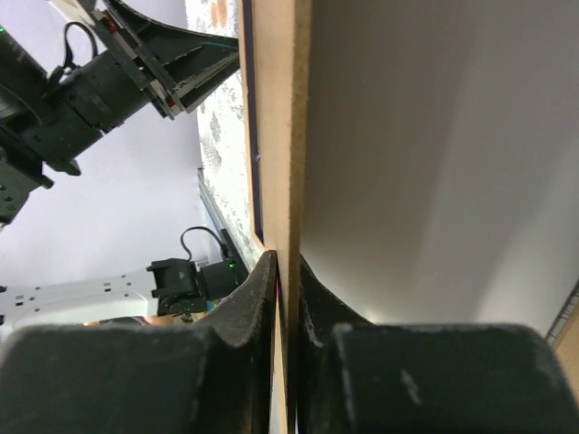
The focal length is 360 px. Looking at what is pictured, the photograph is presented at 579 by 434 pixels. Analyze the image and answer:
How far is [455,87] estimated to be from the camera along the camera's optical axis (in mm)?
151

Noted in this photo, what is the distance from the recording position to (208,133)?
0.640 metres

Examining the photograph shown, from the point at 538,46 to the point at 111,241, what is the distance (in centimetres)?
89.6

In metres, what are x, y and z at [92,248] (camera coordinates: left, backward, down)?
(0.466, -0.838, 0.075)

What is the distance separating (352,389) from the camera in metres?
0.036

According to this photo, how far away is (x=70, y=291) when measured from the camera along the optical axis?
1.622 ft

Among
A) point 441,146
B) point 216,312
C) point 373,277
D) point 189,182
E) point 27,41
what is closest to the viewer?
point 216,312

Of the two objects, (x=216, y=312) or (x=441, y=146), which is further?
(x=441, y=146)

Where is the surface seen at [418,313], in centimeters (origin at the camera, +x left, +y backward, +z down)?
(-7.3, -20.4, 5.5)

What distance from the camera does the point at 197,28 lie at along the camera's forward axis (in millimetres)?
541

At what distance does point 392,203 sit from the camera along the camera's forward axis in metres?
0.201

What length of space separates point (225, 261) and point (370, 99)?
1.532 feet

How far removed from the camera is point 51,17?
1.870 ft

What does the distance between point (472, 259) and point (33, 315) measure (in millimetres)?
523

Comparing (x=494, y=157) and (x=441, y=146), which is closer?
(x=494, y=157)

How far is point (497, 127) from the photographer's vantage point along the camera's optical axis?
5.45 inches

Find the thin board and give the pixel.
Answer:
(279, 134)

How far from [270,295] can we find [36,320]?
49.2 cm
